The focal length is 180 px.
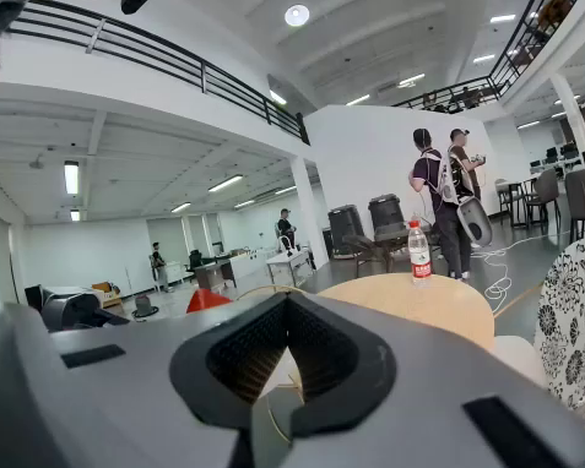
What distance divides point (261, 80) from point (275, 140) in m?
1.79

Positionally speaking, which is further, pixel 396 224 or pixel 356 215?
pixel 356 215

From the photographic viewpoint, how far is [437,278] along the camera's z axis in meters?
0.54

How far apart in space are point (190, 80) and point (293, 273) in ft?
10.35

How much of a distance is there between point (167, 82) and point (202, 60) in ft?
3.54

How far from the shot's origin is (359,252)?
2176mm

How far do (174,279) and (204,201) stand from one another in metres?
2.58

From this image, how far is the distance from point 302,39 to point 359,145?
10.071 ft

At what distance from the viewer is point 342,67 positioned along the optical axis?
13.282 ft

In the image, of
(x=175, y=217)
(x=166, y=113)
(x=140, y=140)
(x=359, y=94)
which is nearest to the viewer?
(x=166, y=113)

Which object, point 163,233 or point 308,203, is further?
point 163,233

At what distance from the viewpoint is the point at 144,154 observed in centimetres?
224.1

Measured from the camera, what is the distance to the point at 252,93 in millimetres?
2810

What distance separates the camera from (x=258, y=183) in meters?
5.06

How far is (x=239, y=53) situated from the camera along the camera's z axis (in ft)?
8.60

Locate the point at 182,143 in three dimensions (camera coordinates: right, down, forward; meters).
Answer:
(-1.692, -1.326, 2.338)

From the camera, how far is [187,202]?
15.889 feet

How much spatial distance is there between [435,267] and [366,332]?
8.433 ft

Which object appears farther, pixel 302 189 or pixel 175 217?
pixel 175 217

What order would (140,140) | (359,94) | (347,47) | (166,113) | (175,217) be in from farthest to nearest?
1. (175,217)
2. (359,94)
3. (347,47)
4. (140,140)
5. (166,113)

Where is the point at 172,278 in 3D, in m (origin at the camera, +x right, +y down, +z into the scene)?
(-3.590, 1.449, 5.030)

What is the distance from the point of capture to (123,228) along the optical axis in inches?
167.62

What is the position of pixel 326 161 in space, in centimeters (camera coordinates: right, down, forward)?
(78.4, -162.7, 390.8)
